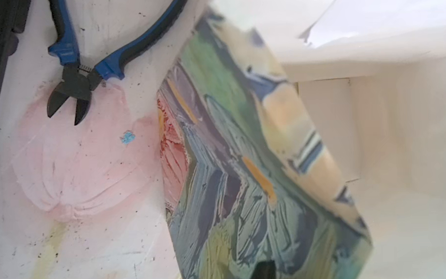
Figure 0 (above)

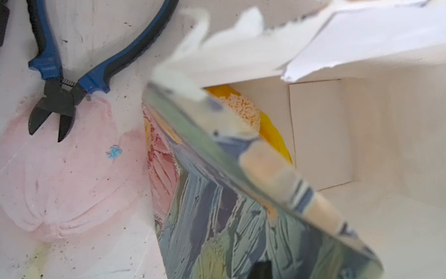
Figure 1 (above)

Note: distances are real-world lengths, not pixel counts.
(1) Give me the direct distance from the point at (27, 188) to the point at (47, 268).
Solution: About 0.059 m.
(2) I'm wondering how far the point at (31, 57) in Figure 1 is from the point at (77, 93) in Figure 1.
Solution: About 0.045 m.
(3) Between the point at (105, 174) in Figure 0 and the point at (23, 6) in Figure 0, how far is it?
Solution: About 0.135 m.
